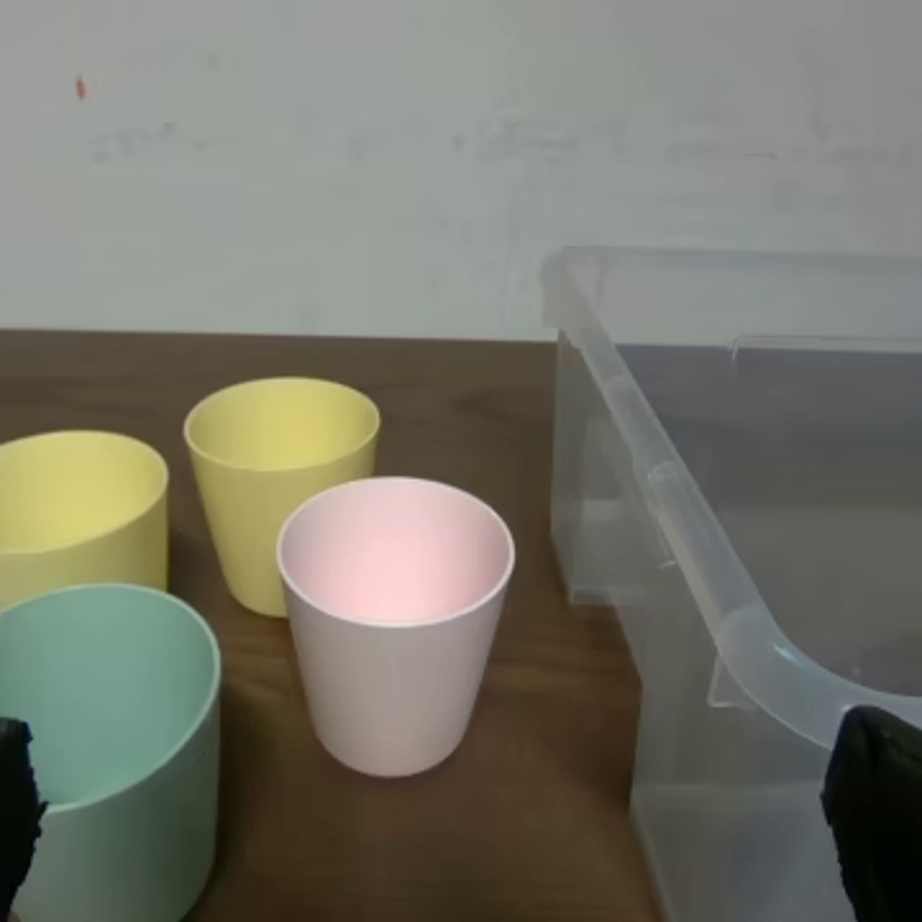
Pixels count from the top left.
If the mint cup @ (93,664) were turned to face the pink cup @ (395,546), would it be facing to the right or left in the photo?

right

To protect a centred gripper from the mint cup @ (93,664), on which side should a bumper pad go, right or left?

left

